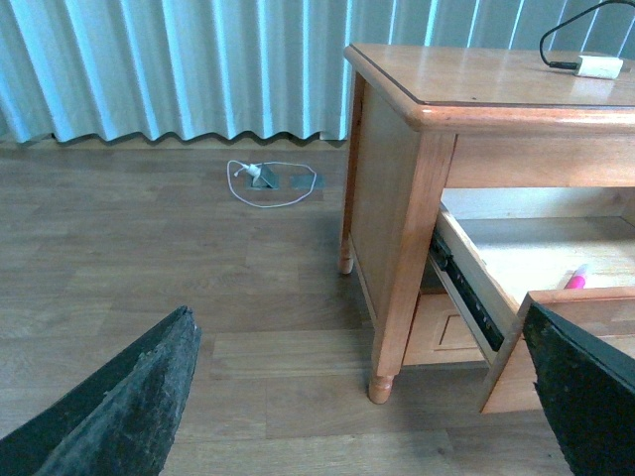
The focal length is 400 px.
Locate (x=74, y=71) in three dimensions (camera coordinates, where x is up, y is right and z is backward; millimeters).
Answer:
(609, -861, -1392)

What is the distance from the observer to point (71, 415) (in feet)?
0.212

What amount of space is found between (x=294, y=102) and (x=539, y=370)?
1.541 m

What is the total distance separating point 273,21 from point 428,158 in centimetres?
119.0

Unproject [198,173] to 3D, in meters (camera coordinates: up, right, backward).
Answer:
(0.252, -0.425, -1.420)

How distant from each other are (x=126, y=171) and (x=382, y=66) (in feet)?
3.884

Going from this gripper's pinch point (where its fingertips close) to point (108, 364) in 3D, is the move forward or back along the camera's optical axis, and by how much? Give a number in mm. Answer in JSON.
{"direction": "back", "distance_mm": 27}

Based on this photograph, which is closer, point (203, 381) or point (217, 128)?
point (203, 381)

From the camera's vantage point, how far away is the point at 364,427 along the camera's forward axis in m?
0.643

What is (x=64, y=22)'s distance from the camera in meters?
1.284

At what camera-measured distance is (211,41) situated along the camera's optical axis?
134.9cm

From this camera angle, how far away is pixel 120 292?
0.894 metres

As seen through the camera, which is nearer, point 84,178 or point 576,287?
point 576,287

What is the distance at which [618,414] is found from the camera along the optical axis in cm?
7.0

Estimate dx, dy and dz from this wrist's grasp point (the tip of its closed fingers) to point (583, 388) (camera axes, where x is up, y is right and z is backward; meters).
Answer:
(-0.007, 0.044, 0.024)

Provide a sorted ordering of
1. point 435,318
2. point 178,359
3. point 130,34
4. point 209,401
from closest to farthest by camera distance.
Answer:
point 178,359 < point 435,318 < point 209,401 < point 130,34

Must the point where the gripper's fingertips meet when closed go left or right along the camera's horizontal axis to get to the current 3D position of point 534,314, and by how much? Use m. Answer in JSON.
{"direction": "right", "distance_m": 0.045}

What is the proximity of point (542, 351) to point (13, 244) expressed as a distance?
1254 mm

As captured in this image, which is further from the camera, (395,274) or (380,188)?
(380,188)

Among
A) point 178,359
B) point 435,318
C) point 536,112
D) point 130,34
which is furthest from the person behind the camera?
point 130,34

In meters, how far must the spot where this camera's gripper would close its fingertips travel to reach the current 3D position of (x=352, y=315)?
0.773

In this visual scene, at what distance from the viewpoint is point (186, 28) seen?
1338mm

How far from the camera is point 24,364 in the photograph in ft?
2.373

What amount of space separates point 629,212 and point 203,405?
76.5 centimetres

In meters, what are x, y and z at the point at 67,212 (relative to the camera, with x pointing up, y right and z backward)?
(0.090, -0.733, -1.154)

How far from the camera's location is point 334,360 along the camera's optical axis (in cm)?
75.7

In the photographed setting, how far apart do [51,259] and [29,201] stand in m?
0.355
